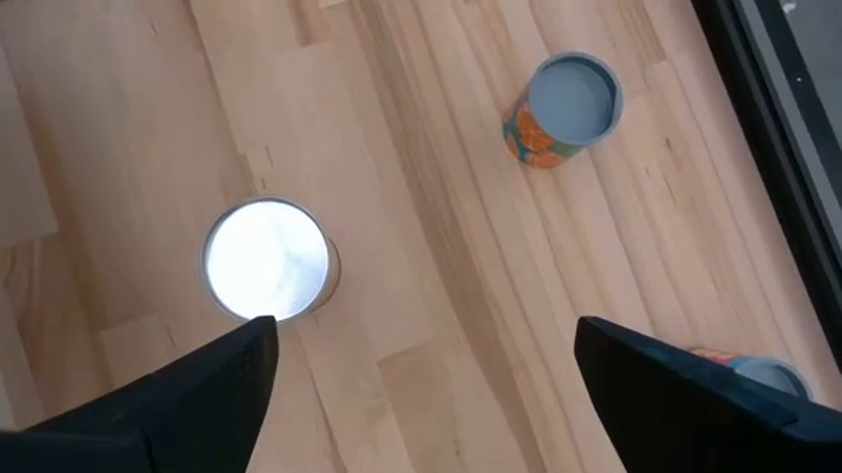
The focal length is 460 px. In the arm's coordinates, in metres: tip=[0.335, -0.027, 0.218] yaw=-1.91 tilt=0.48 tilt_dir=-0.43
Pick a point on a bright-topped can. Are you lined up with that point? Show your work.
Bright-topped can: at (267, 262)
Going straight down, the gripper lands at: (392, 315)
Offset right in the image ~ -0.070 m
Offset up in the image ~ 0.029 m
Image right, in the arm's axes = (cos(yaw), sin(yaw)) = (cos(-1.91), sin(-1.91)) = (-0.333, -0.943)
Image up, in the arm's axes = (-sin(yaw), cos(yaw)) = (0.943, -0.333)
Move = offset right * image right + offset up * image up = -0.070 * (-0.333, -0.943) + 0.029 * (0.943, -0.333) = (0.051, 0.056) m
Goal = tip + move = (0.335, -0.027) + (0.051, 0.056) = (0.386, 0.029) m
Length of the move = sqrt(0.051**2 + 0.056**2) = 0.076 m
Lined up (within 0.02 m)? 0.076 >= 0.02, so no
